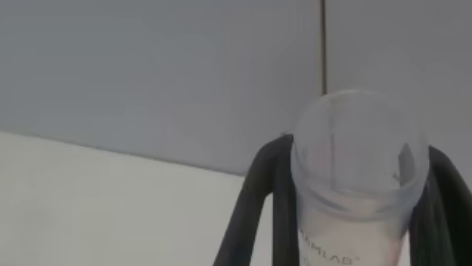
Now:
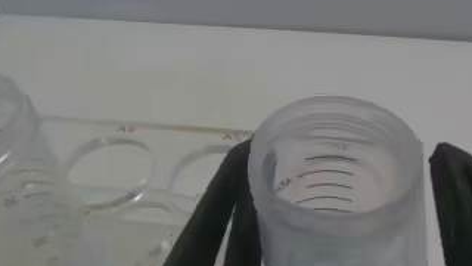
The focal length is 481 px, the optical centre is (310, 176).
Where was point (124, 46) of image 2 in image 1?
[57, 163]
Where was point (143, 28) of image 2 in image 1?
[73, 150]
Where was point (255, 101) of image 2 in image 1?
[115, 216]
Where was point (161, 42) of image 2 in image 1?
[80, 162]
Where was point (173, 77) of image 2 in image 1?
[76, 192]
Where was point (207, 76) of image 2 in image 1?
[96, 193]
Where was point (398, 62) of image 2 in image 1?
[218, 194]
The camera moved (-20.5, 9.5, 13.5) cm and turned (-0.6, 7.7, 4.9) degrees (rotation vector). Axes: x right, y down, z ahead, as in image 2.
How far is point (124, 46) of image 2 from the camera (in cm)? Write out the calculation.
Match in image 1: (57, 163)
Lens distortion: small
With the camera's turn undone = (57, 163) rotated by (0.6, -7.7, -4.9) degrees = (-33, 183)
Shift in x = -33 - 124 = -157 px
Pixels from centre = -33 - 310 = -343 px
Depth = (focal length * move right - pixels from centre * move ahead) / shift = (481 * (-20.5) - (-343) * 13.5) / (-157) = (-9860.5 - (-4630.5)) / (-157) = -5230 / (-157) = 33.3 cm
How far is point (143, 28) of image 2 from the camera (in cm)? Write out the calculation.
Match in image 1: (73, 150)
Lens distortion: small
With the camera's turn undone = (73, 150) rotated by (0.6, -7.7, -4.9) degrees = (-15, 168)
Shift in x = -15 - 143 = -158 px
Pixels from centre = -15 - 310 = -325 px
Depth = (focal length * move right - pixels from centre * move ahead) / shift = (481 * (-20.5) - (-325) * 13.5) / (-158) = (-9860.5 - (-4387.5)) / (-158) = -5473 / (-158) = 34.6 cm
